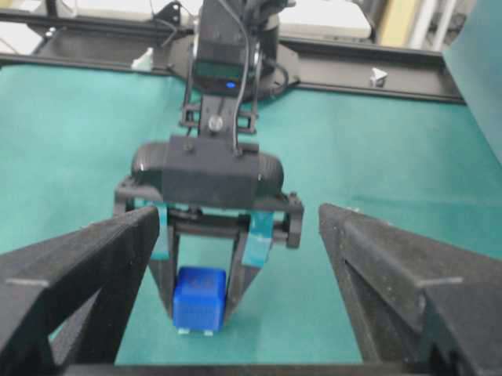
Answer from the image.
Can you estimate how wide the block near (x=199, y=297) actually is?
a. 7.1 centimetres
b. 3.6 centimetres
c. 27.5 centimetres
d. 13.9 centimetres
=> b. 3.6 centimetres
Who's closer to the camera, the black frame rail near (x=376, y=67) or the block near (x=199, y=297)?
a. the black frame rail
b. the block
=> b. the block
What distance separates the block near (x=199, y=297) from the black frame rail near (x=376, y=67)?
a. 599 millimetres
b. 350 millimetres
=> a. 599 millimetres
